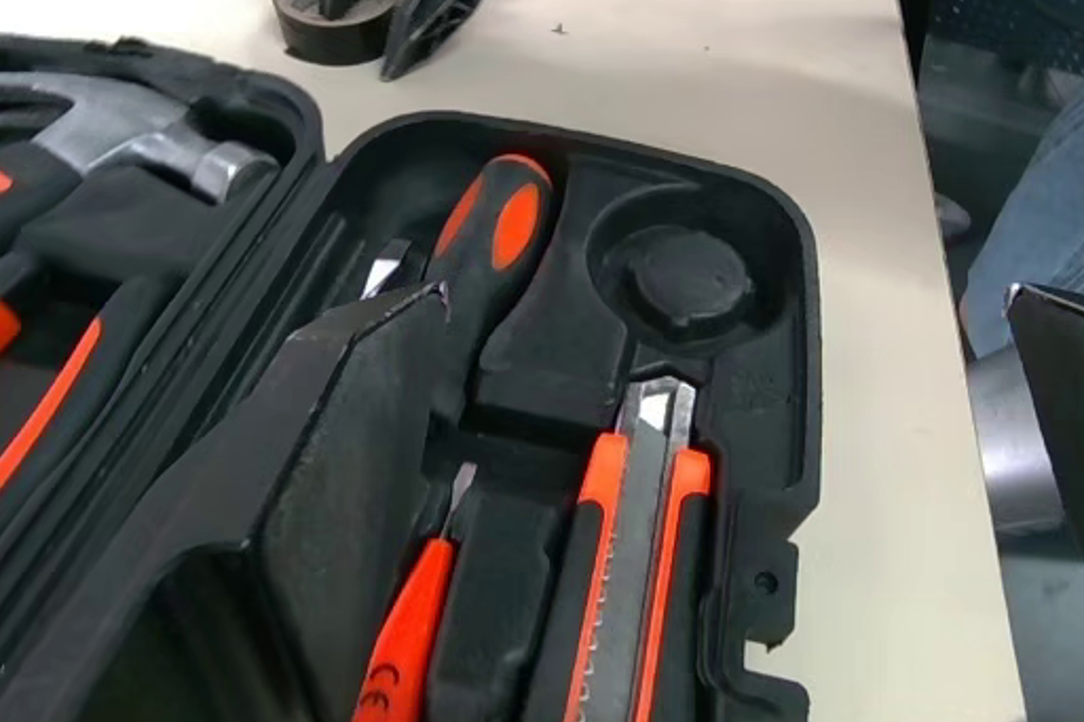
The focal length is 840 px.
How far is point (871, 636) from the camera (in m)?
0.192
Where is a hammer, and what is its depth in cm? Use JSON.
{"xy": [121, 121], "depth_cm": 24.3}
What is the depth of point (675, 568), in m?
0.177
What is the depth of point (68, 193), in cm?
22.5
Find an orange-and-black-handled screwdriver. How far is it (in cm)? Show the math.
Pixel: (487, 252)
Opposite edges: (429, 261), (515, 303)
Size in the image = sqrt((515 - 429)^2 + (303 - 261)^2) = 96 px
True size: about 2.5 cm
Depth = focal length * true size / size in the image = 840 * 2.5 / 96 = 21.9 cm
